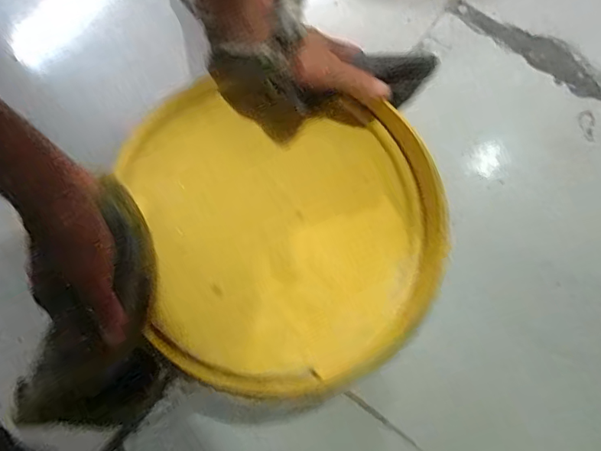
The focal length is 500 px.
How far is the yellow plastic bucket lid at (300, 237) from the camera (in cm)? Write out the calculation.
Opposite edges: (117, 181), (442, 181)
Real span ≈ 28.2 cm
Span in the image = 442 - 117 = 325 px
Depth = focal length × real span / span in the image = 500 × 28.2 / 325 = 43.4 cm
